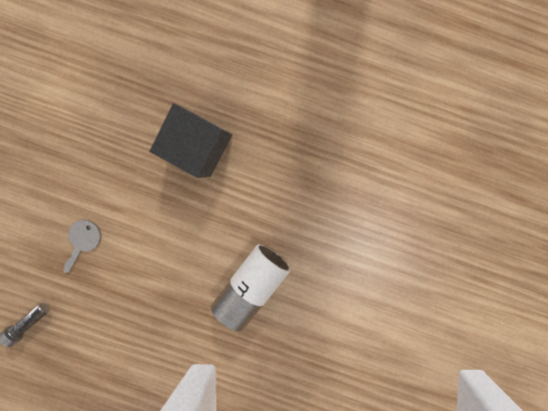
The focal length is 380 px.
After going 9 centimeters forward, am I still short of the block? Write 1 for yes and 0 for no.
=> 1
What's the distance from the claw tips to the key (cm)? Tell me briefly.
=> Distance from the fingertips to the key: 27.6 centimeters.
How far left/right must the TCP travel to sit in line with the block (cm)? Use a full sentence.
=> Compared with the fingertips, the block sits off to the side by 8.9 centimeters left.
